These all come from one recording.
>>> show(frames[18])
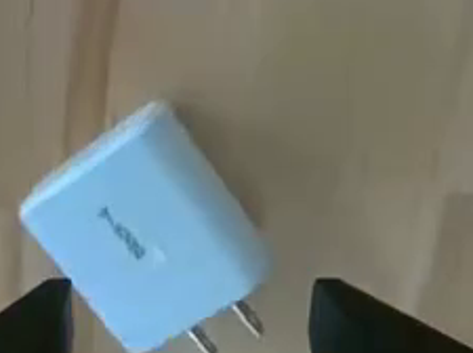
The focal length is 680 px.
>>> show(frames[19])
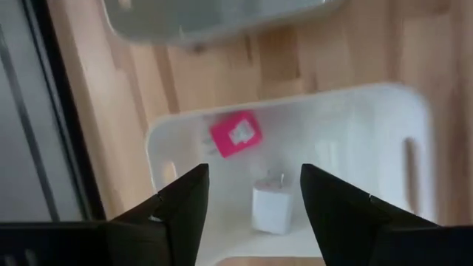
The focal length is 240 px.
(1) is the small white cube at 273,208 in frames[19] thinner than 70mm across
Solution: Yep.
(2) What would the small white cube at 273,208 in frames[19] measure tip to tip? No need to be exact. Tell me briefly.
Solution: 58mm, roughly.
